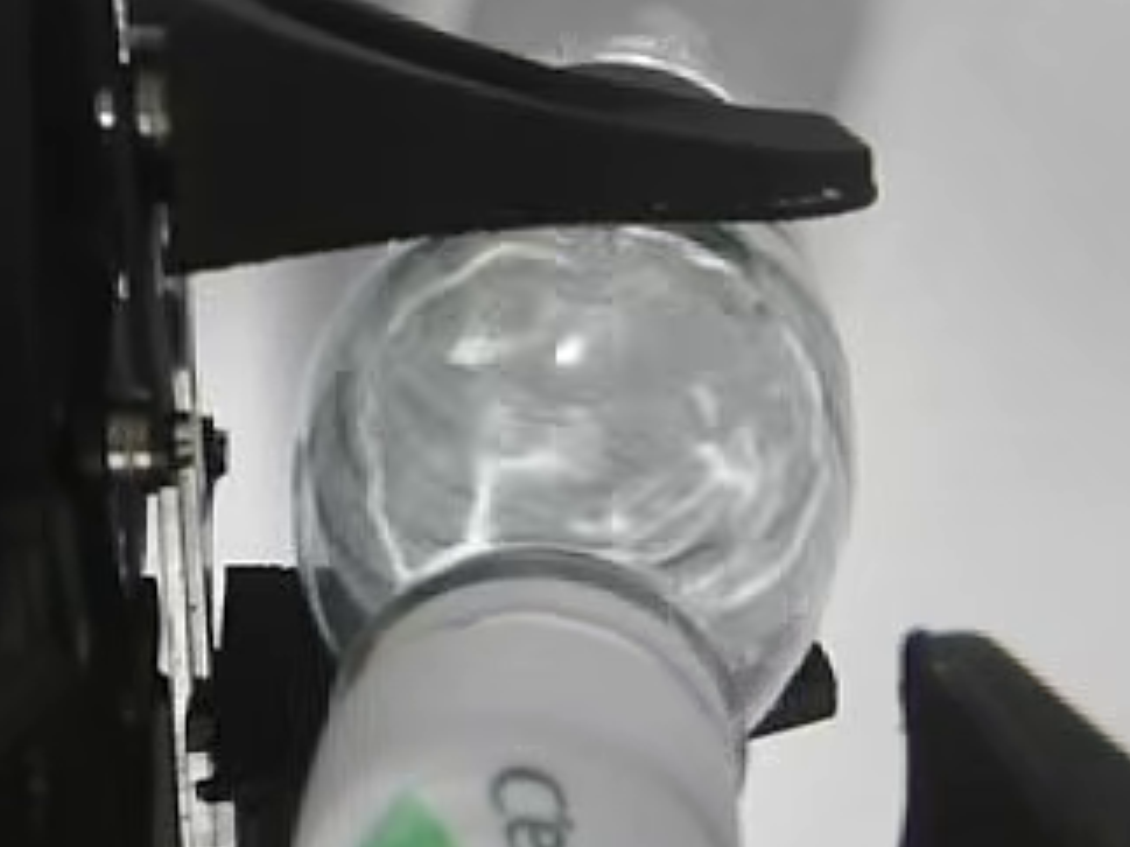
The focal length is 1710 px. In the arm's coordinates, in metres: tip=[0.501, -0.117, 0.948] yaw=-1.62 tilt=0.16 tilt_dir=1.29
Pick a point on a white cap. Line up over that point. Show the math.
White cap: pixel (519, 824)
Going straight down, the gripper lands at: (491, 779)
Offset right in the picture ≈ 0.004 m
Offset up in the picture ≈ 0.004 m
Picture right, in the arm's axes = (cos(yaw), sin(yaw)) = (cos(-1.62), sin(-1.62)) = (-0.049, -0.999)
Picture up, in the arm's axes = (-sin(yaw), cos(yaw)) = (0.999, -0.049)
Move = offset right · picture right + offset up · picture up = 0.004 · (-0.049, -0.999) + 0.004 · (0.999, -0.049) = (0.004, -0.004) m
Target = tip + move = (0.501, -0.117) + (0.004, -0.004) = (0.505, -0.121) m
Length of the move = √(0.004² + (-0.004)²) = 0.006 m
Lined up before moving (within 0.02 m)? 0.006 < 0.02, so yes
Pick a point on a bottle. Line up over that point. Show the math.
Bottle: pixel (575, 439)
Going straight down, the gripper lands at: (491, 779)
Offset right in the picture ≈ 0.003 m
Offset up in the picture ≈ 0.009 m
Picture right, in the arm's axes = (cos(yaw), sin(yaw)) = (cos(-1.62), sin(-1.62)) = (-0.049, -0.999)
Picture up, in the arm's axes = (-sin(yaw), cos(yaw)) = (0.999, -0.049)
Move = offset right · picture right + offset up · picture up = 0.003 · (-0.049, -0.999) + 0.009 · (0.999, -0.049) = (0.009, -0.003) m
Target = tip + move = (0.501, -0.117) + (0.009, -0.003) = (0.510, -0.120) m
Length of the move = √(0.009² + (-0.003)²) = 0.009 m
Lined up before moving (within 0.02 m)? 0.009 < 0.02, so yes
